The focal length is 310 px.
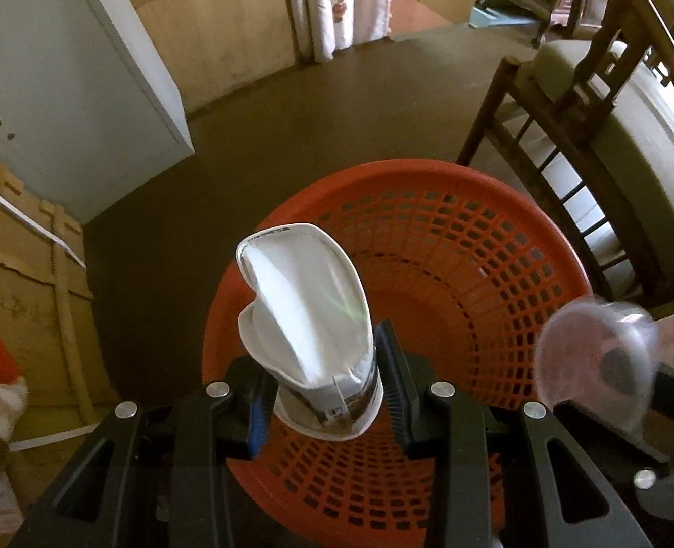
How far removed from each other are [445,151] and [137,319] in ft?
3.301

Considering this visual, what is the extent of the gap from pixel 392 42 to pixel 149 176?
45.66 inches

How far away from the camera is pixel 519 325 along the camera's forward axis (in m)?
0.186

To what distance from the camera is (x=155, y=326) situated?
2.251 ft

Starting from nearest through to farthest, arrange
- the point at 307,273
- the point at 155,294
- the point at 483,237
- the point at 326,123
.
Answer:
the point at 307,273, the point at 483,237, the point at 155,294, the point at 326,123

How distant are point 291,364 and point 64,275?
92.1cm

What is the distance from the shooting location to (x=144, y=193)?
0.809 meters

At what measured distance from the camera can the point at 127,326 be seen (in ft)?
2.256

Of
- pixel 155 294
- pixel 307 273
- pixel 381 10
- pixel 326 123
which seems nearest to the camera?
pixel 307 273

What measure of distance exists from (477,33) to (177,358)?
186.7 centimetres

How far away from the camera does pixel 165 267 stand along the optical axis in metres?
0.734

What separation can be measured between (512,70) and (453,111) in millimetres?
601

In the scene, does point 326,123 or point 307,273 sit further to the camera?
point 326,123

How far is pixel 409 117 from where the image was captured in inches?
35.93

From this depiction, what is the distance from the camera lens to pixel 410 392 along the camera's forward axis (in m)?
0.078

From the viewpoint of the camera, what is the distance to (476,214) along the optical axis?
0.169 metres

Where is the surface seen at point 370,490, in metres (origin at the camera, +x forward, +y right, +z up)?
(0.158, 0.021, -0.135)

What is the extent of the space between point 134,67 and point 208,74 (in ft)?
1.813

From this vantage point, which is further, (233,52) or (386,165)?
(233,52)

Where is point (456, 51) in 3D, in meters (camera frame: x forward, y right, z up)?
(1.057, 0.549, 0.987)

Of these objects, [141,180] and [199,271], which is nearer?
[199,271]

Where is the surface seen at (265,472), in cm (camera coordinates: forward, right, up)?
(12.4, -3.3, -9.6)

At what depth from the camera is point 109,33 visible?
370 millimetres
